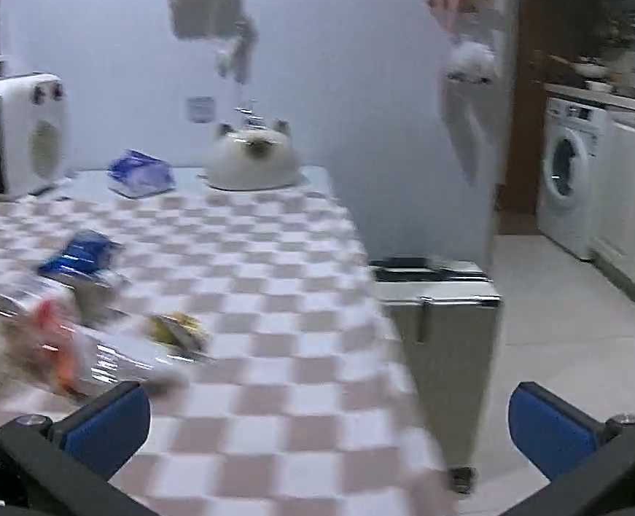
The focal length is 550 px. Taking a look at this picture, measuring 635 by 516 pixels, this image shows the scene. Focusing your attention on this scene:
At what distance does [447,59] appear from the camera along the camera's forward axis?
110.6 cm

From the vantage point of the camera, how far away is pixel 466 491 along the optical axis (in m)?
1.24

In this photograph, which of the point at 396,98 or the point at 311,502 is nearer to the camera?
the point at 311,502

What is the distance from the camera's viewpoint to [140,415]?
0.13m

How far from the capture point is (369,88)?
3.692 feet

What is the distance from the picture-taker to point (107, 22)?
1045 mm

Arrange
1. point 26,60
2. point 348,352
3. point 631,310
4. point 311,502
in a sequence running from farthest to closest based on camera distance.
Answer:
1. point 631,310
2. point 26,60
3. point 348,352
4. point 311,502

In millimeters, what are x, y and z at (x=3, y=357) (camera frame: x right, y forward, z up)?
(-250, 377, -79)

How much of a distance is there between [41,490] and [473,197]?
1.23 metres

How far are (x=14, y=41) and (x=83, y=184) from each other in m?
0.42

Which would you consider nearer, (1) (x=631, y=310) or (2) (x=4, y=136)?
(2) (x=4, y=136)

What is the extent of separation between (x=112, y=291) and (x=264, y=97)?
0.74m

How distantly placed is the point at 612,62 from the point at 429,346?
113.27 inches

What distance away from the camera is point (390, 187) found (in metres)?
1.20

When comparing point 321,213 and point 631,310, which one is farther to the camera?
point 631,310

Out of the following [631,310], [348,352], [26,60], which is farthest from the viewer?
[631,310]

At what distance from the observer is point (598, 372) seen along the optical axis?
1.72 m

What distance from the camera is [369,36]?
1.09 meters

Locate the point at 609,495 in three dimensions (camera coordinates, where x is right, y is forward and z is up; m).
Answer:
(0.045, 0.070, -0.037)

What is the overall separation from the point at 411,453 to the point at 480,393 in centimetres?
88.8

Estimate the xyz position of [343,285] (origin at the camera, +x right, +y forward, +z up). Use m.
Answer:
(0.027, 0.577, -0.029)

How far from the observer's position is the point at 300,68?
1.11 meters

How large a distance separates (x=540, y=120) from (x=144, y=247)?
3128 mm
